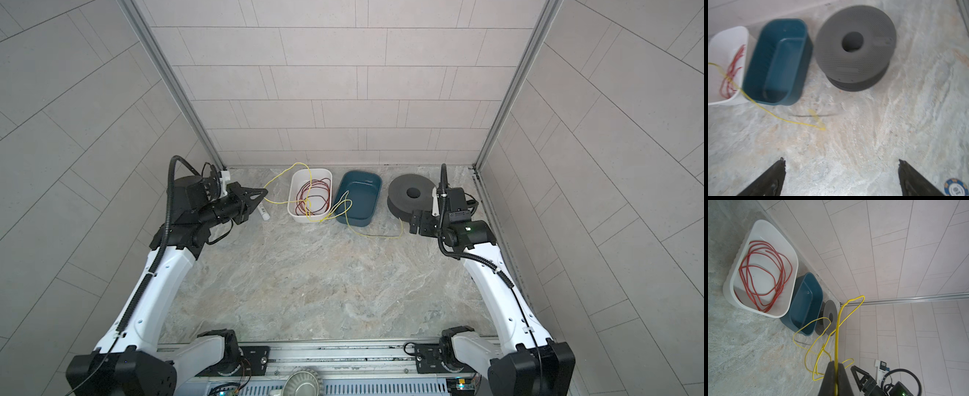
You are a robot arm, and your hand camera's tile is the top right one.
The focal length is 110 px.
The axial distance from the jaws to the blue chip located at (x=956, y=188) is 7 cm.
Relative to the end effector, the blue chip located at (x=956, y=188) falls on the right.
